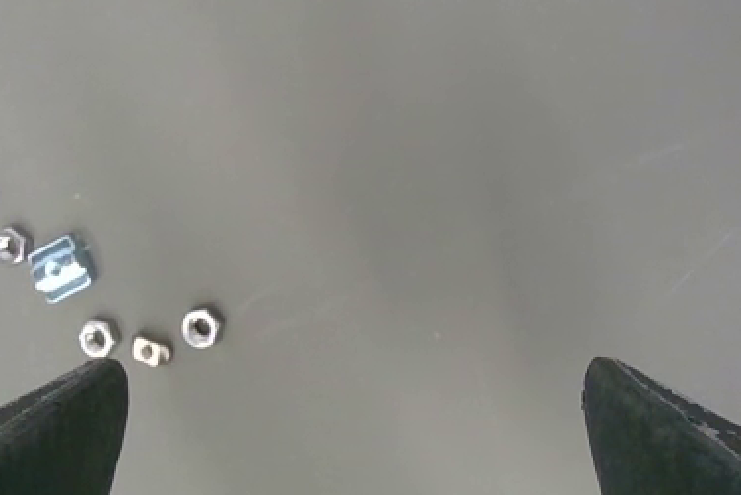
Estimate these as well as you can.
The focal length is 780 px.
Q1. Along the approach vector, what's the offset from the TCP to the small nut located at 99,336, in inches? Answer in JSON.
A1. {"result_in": 3.3}

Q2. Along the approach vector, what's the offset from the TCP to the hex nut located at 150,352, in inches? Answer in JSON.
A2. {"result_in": 3.0}

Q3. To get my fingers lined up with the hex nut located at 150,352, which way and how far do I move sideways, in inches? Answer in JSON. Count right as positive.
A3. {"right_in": -3.0}

